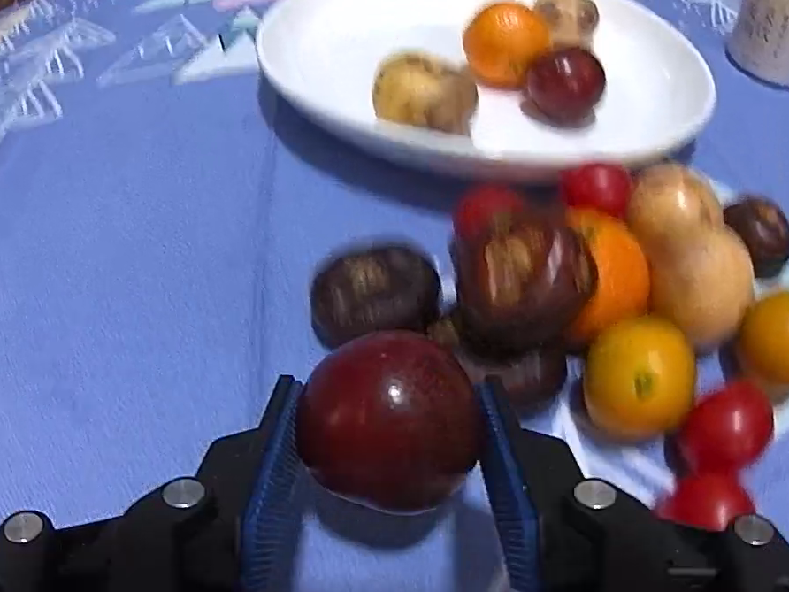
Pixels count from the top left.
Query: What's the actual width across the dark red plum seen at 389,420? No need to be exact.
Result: 4 cm
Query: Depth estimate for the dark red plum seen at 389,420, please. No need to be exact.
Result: 10 cm
